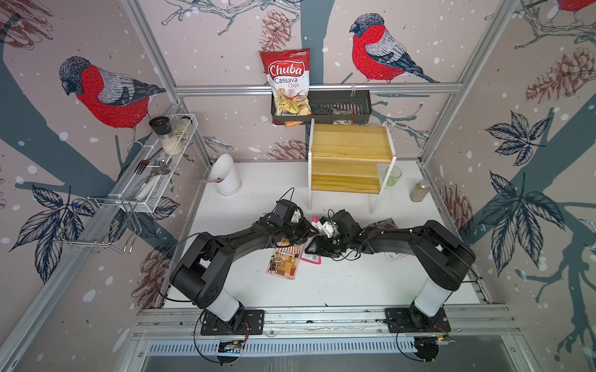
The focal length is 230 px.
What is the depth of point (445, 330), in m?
0.726
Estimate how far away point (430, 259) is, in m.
0.472
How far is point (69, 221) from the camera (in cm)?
55.5
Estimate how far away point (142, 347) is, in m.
0.712
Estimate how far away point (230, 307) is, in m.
0.615
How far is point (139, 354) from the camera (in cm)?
69.6
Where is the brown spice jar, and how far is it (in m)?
(420, 191), 0.999 m
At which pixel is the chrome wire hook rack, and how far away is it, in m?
(100, 224), 0.582 m
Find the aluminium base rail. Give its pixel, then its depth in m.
(298, 330), 0.736 m
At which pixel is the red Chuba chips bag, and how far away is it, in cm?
(287, 71), 83.0 cm
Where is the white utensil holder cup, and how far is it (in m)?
(223, 167), 1.060 m
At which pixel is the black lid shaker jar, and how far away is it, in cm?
(170, 142), 79.3 cm
